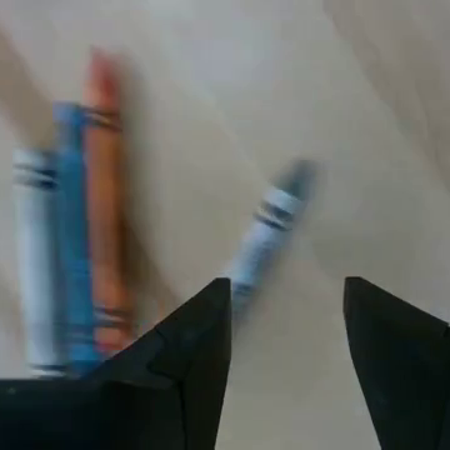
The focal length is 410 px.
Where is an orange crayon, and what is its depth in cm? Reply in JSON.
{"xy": [115, 330], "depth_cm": 13.0}
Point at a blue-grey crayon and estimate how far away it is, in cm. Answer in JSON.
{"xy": [34, 175], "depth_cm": 12.4}
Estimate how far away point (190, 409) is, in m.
0.06
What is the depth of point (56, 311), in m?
0.13
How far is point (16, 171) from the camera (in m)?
0.13
